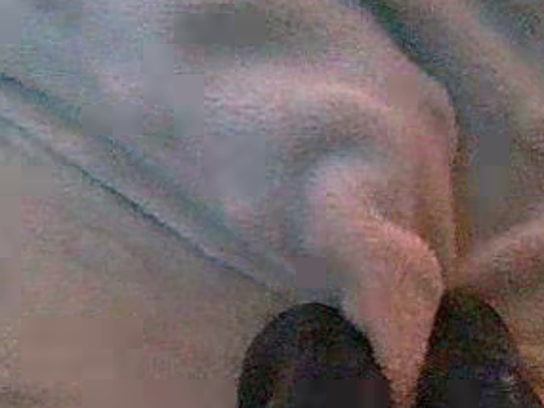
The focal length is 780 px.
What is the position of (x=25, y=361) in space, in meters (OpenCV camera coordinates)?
(-0.030, 0.019, 0.096)

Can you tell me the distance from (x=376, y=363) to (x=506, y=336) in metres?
0.014

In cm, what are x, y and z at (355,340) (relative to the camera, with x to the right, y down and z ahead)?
(0.8, 1.3, 7.5)

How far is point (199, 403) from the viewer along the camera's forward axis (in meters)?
0.095

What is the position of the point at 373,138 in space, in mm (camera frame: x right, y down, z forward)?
(11, -7, 88)

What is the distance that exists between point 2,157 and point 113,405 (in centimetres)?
3.8

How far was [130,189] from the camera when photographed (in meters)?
0.102

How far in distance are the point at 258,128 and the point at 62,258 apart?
33 mm

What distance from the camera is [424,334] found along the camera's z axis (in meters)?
0.077

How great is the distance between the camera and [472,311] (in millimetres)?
79

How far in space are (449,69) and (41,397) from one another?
6.5cm

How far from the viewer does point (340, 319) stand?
79mm

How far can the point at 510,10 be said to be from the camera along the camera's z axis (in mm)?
103

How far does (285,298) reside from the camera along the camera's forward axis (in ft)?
0.313

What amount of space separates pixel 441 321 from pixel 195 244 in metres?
0.036

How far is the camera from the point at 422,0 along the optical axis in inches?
3.95

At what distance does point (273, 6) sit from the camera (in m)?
0.095
